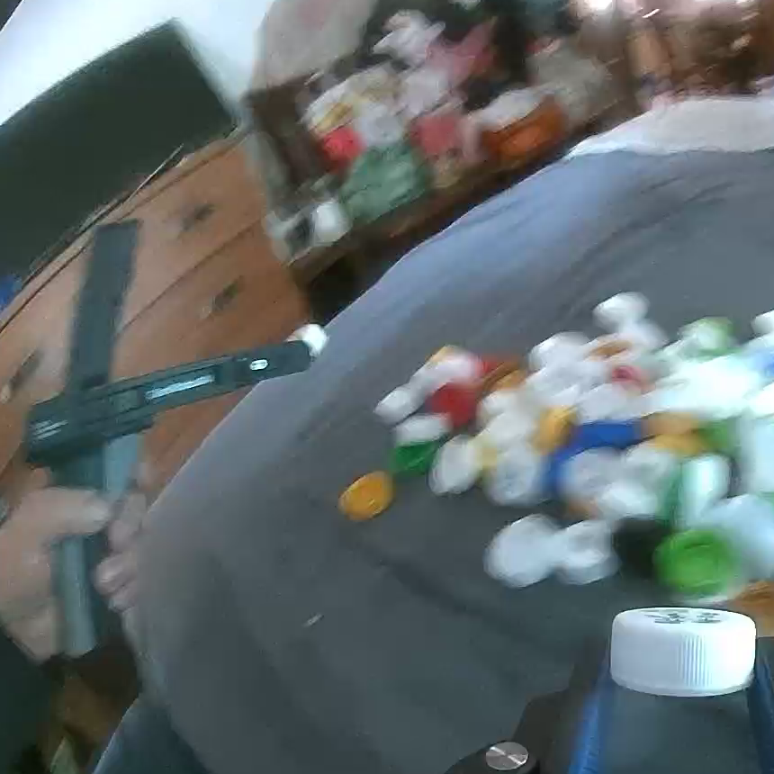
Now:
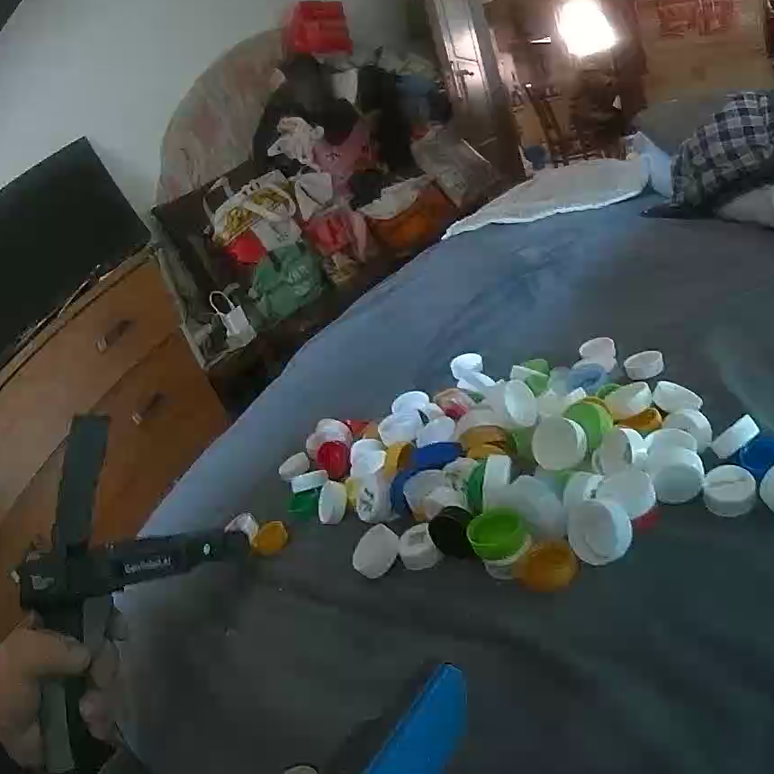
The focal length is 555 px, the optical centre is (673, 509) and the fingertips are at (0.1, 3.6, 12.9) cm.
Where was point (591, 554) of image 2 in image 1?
out of view
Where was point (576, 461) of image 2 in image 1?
out of view
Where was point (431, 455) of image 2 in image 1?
[602, 433]
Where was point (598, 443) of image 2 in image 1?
out of view
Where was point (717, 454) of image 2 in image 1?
out of view
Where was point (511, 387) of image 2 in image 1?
[692, 355]
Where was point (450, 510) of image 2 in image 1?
[643, 521]
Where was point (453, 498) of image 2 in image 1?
[644, 502]
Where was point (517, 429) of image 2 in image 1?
[715, 420]
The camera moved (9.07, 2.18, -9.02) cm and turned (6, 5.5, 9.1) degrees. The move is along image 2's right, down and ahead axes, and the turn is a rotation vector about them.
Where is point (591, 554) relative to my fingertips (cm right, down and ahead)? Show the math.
Same point in image 1: out of view, so can't triangulate
Estimated depth ≈ 27.5 cm
Right of the camera = (x - centre x) × depth / focal length = (591 - 673) × 27.5 / 555 = -4.1 cm
Down from the camera = (y - centre y) × depth / focal length = (554 - 509) × 27.5 / 555 = 2.2 cm
Offset = (right, down, depth) - fingertips = (-4.1, 2.2, 27.5) - (0.1, 3.6, 12.9) = (-4.2, -1.4, 14.6) cm
Is that point where the fingertips would close? no
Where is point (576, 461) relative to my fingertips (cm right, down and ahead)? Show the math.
Same point in image 1: out of view, so can't triangulate
Estimated depth ≈ 30.1 cm
Right of the camera = (x - centre x) × depth / focal length = (576 - 673) × 30.1 / 555 = -5.3 cm
Down from the camera = (y - centre y) × depth / focal length = (461 - 509) × 30.1 / 555 = -2.6 cm
Offset = (right, down, depth) - fingertips = (-5.3, -2.6, 30.1) - (0.1, 3.6, 12.9) = (-5.4, -6.2, 17.2) cm
Is that point where the fingertips would close? no
